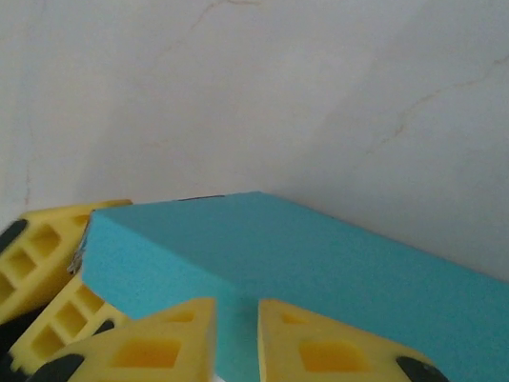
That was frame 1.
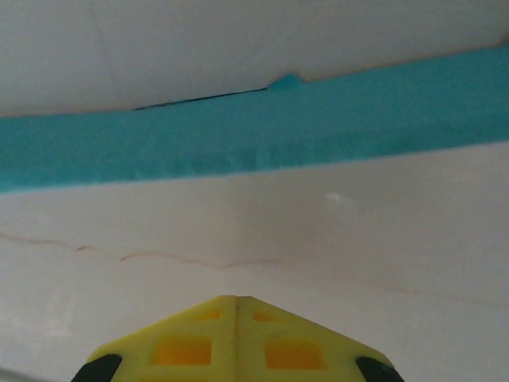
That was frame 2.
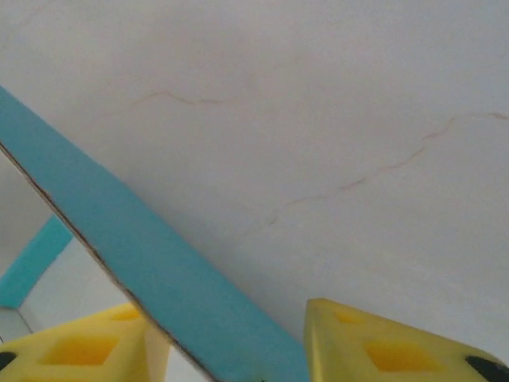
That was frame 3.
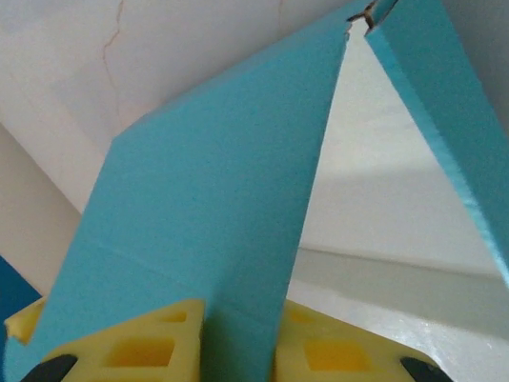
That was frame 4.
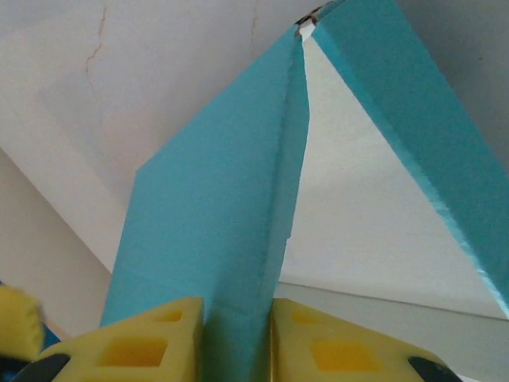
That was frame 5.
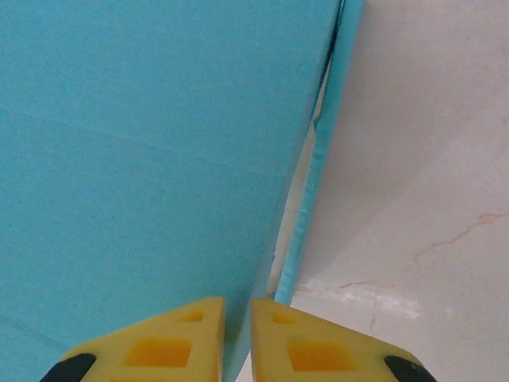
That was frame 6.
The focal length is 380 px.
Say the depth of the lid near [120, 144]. Roughly 12.6 cm
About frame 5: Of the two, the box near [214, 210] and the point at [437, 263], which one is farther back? The point at [437, 263]
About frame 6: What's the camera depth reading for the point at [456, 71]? Roughly 13.2 cm
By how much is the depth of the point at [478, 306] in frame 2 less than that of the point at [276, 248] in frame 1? 2.9 cm
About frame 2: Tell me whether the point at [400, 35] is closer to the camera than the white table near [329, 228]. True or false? True
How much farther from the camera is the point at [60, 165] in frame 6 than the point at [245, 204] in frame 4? 3.9 cm
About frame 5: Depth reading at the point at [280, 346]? Roughly 7.1 cm
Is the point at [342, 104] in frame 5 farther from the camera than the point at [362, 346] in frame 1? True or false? True
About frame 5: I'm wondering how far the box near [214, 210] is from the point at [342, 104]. Roughly 8.1 cm
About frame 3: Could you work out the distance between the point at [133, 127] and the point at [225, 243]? Roughly 13.4 cm
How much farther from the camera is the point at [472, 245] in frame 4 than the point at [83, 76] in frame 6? 4.5 cm
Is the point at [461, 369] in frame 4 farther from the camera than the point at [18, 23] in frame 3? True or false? False
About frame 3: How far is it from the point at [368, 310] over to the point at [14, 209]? Roughly 29.9 cm
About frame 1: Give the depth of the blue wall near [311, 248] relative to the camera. Roughly 15.3 cm
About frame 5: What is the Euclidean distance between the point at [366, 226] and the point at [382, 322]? Roughly 6.7 cm
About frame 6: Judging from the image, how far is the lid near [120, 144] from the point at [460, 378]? Roughly 16.4 cm
